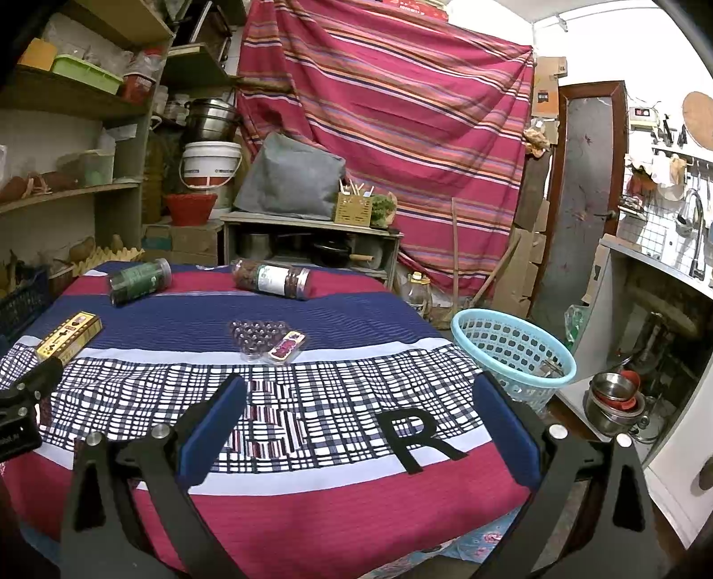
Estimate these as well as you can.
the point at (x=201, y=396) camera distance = 23.6 cm.
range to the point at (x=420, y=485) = 17.7 cm.
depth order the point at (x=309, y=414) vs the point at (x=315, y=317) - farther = The point at (x=315, y=317).
